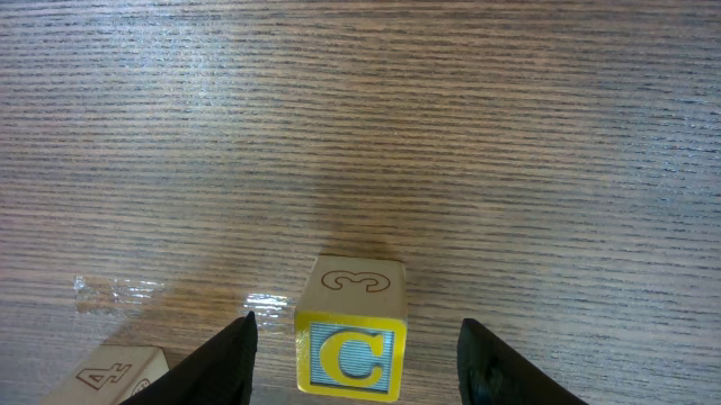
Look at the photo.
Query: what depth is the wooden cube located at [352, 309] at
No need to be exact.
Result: 9cm
